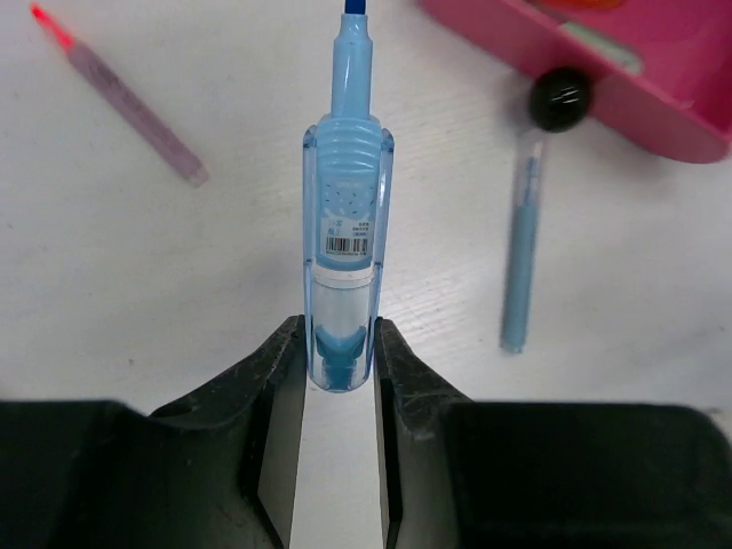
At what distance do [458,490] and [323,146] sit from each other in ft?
0.364

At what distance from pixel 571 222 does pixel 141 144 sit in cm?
23.1

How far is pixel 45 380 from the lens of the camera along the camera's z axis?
0.225 m

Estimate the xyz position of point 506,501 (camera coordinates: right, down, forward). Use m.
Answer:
(0.010, 0.015, 0.029)

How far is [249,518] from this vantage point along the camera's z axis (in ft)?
0.232

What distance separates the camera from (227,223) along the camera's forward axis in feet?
0.748

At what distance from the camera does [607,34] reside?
0.761ft

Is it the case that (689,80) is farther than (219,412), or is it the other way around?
(689,80)

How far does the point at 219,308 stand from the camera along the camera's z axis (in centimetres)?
23.2

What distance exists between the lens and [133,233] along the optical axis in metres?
0.223

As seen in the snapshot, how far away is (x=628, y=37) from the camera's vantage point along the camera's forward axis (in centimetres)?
23.4

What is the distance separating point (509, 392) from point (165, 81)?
0.807 feet

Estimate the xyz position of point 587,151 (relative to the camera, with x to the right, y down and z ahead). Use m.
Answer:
(0.128, -0.071, 0.247)

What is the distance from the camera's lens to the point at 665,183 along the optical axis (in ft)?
0.836

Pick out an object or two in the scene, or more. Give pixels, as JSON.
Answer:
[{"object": "clear blue pen", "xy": [347, 217]}]

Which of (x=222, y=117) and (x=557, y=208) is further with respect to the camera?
(x=557, y=208)

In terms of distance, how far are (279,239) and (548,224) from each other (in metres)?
0.148
